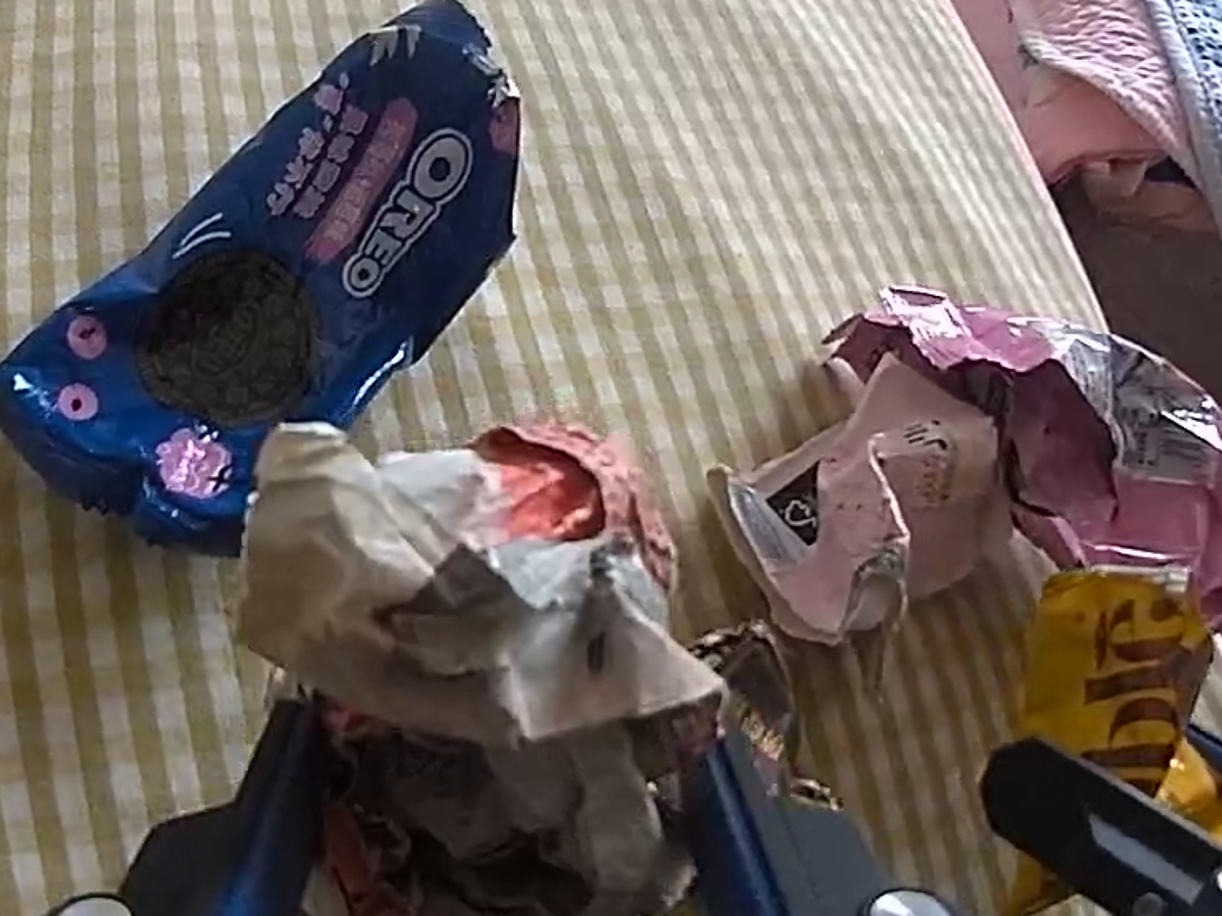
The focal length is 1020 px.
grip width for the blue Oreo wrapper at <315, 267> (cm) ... 5
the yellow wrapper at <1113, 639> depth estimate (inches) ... 6
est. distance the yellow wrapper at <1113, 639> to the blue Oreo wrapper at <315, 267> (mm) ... 162
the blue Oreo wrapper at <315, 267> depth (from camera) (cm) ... 19
